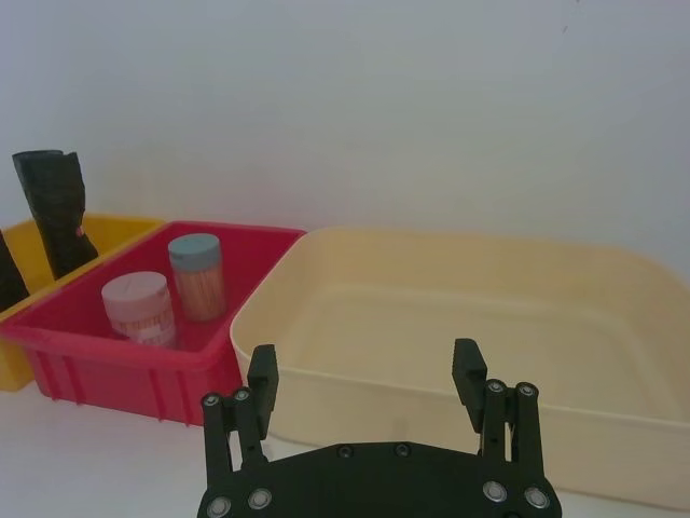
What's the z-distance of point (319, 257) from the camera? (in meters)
Approx. 0.468 meters.
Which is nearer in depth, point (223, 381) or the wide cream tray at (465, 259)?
Point (223, 381).
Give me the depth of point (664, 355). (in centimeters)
Approx. 34.3 centimeters.
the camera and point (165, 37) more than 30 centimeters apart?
Yes.
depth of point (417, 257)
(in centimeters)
Approx. 45.0 centimeters.
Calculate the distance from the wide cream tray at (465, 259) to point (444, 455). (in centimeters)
Approx. 34.8 centimeters.
